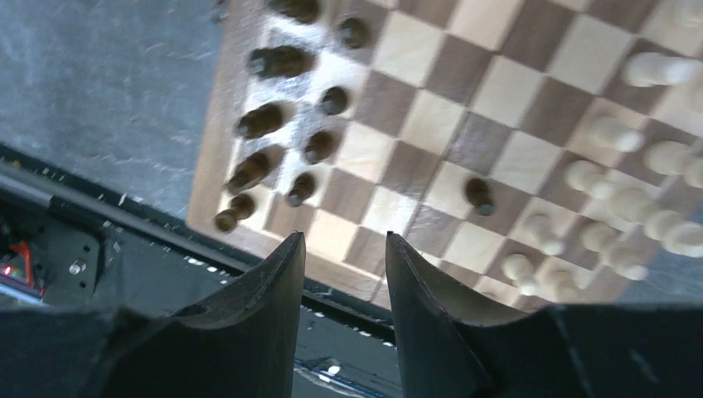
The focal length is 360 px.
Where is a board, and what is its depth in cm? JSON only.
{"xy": [482, 80], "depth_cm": 19.0}
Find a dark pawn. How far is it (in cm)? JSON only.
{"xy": [477, 191], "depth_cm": 20.3}
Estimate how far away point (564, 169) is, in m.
0.202
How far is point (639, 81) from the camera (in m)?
0.174
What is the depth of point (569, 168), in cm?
20.1
